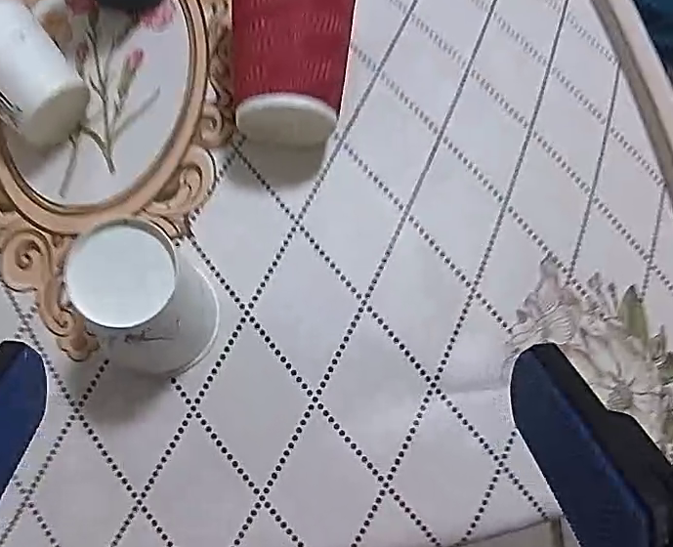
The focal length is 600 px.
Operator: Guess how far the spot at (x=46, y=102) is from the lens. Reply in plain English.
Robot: 31.9 cm, roughly.
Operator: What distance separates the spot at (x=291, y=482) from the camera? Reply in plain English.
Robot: It's about 31.8 cm away.
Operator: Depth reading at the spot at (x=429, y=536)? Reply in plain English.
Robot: Maybe 31.4 cm.
